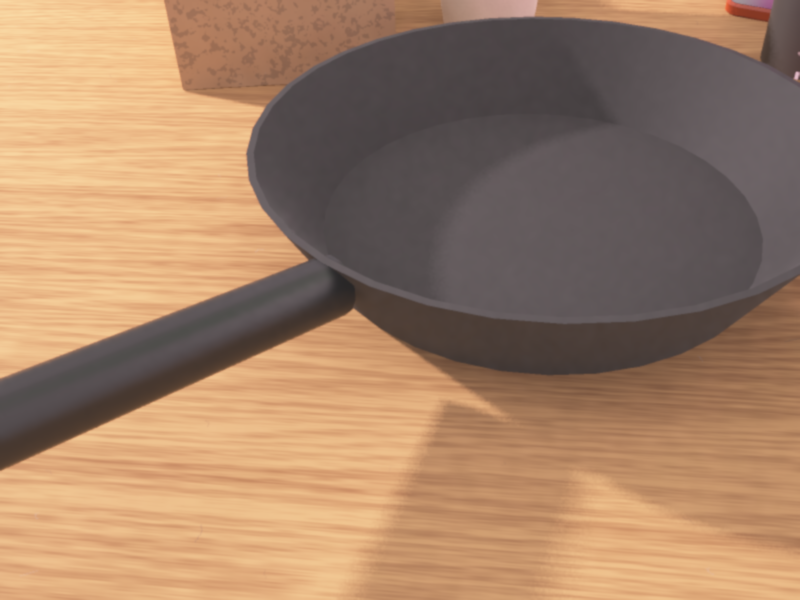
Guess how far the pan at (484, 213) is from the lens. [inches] Approx. 14.8 in
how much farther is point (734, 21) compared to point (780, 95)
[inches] Approx. 6.4 in
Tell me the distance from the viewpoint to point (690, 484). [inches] Approx. 10.4 in
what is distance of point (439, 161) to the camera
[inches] Approx. 16.2 in
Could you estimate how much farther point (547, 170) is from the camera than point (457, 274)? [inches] Approx. 2.3 in
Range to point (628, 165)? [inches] Approx. 15.8 in
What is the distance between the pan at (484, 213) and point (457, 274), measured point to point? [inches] Approx. 1.8 in
